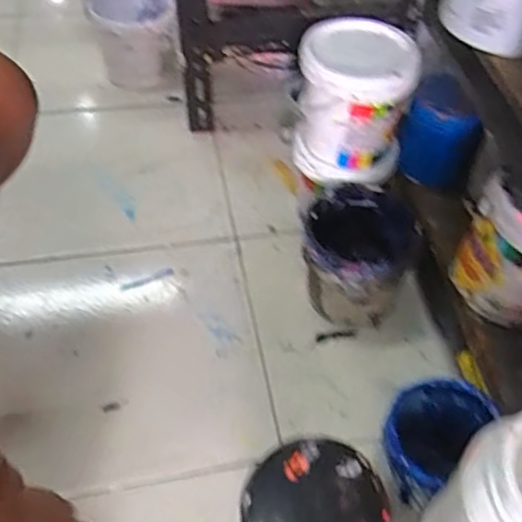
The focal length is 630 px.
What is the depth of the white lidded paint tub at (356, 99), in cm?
72.8
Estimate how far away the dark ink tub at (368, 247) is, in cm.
73.1
